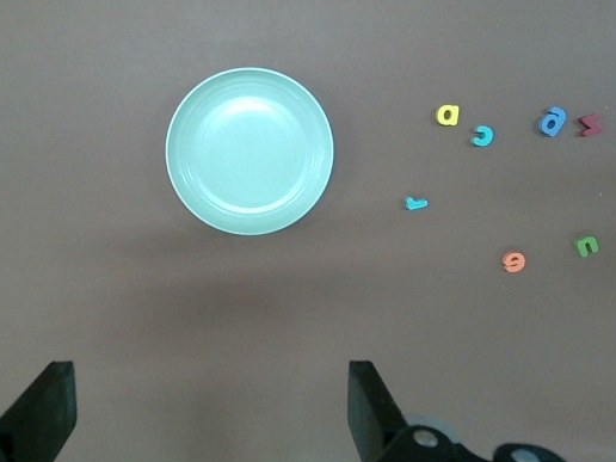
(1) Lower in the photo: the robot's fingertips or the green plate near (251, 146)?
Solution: the robot's fingertips
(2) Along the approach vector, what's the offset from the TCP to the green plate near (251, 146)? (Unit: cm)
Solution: 40.7 centimeters
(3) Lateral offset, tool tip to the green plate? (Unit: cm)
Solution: right: 2.0 centimeters
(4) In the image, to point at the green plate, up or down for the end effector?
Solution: up
